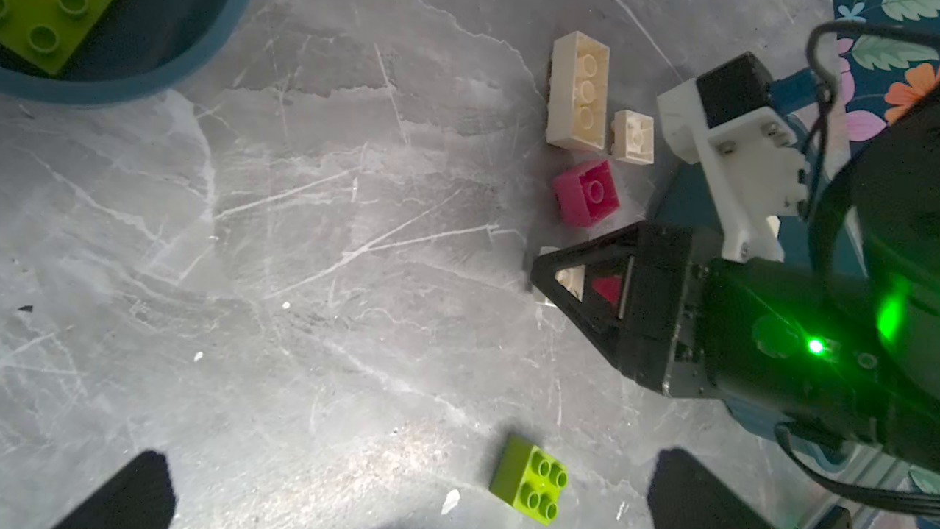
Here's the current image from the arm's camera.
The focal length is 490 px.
Q1. Is the tool tip left of the long cream lego near (578, 101)? Answer yes or no.
A1. yes

Q2. Determine whether the loose green lego near (530, 478) is within 9 cm of the end-effector fingertips. Answer yes or no.
A2. no

Q3. how far ahead of the gripper tips is the long cream lego near (578, 101) along its axis
A3. 23.4 cm

